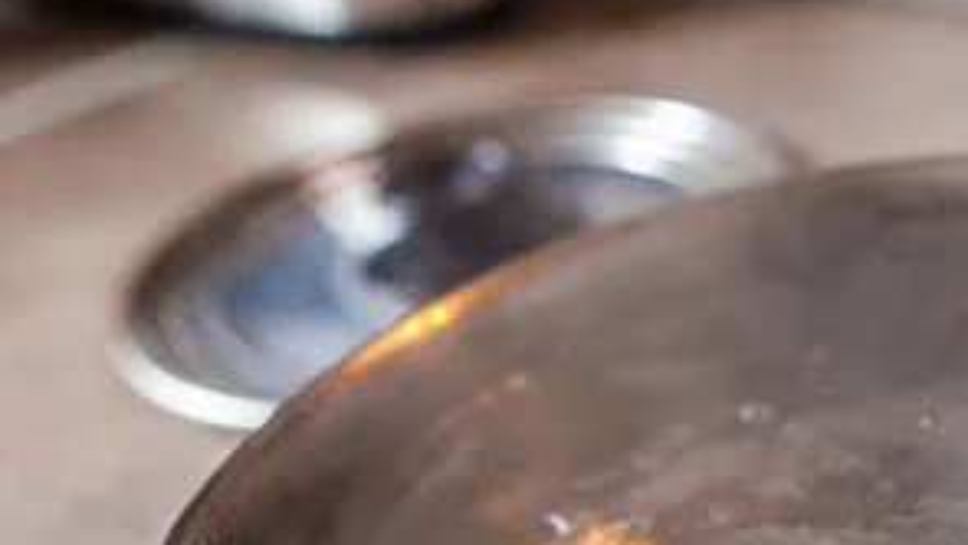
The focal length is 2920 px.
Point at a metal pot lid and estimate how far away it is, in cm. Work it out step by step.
Pixel: (401, 241)
Edge pixels: (113, 352), (762, 136)
Span in the image = sqrt((762 - 113)^2 + (352 - 136)^2) = 684 px
True span: about 15.7 cm
Depth = focal length * true span / span in the image = 2920 * 15.7 / 684 = 67.0 cm
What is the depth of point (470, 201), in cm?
68.5
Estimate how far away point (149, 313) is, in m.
0.634
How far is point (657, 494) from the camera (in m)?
0.474
